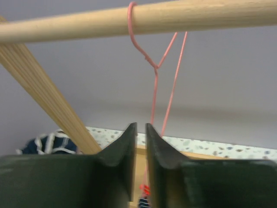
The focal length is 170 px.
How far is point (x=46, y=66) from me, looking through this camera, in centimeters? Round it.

61 centimeters.

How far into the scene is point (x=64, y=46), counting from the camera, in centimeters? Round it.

52 centimeters.

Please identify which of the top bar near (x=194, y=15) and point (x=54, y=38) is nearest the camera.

The top bar near (x=194, y=15).

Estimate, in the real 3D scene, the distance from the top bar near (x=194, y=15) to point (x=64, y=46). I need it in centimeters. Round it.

48 centimeters.

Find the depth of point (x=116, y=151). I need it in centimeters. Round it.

8 centimeters.

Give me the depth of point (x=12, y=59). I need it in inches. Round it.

11 inches.

